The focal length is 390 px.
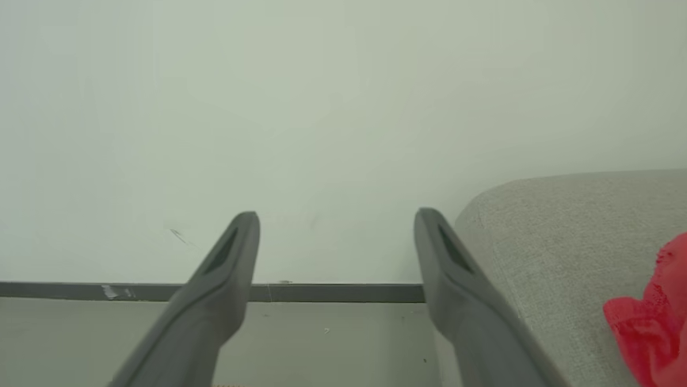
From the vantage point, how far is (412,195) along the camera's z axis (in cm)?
60.9

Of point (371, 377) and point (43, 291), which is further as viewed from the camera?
point (43, 291)

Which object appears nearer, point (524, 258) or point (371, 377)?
point (524, 258)

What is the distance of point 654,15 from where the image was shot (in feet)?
1.500

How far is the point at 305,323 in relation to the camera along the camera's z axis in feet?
2.321

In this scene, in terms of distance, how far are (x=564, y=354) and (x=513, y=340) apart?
0.232 meters

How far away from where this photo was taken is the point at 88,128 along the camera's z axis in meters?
0.590

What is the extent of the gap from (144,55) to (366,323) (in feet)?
1.811

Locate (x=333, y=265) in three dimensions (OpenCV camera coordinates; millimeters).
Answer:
(-17, 127, 698)

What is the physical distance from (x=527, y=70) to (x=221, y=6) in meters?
0.386

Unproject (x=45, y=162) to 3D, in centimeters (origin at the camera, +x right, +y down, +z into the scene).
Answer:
(-50.2, -5.4, 62.8)

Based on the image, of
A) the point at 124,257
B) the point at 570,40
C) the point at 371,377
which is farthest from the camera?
the point at 124,257

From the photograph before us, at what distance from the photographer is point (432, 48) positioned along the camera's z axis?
0.496 metres

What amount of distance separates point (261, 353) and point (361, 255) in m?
0.239

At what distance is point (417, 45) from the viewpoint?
49.5 centimetres

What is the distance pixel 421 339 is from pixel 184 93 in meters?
0.541

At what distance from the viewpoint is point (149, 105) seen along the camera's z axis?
56.3cm

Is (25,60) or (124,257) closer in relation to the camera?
(25,60)

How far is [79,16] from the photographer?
503mm

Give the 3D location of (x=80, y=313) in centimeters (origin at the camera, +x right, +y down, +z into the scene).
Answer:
(-53.8, 24.6, 75.8)

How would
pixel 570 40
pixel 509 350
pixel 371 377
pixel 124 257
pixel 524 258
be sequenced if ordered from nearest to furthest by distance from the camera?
pixel 509 350 → pixel 524 258 → pixel 570 40 → pixel 371 377 → pixel 124 257

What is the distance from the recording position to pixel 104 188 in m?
0.647

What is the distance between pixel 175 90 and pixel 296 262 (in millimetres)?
346
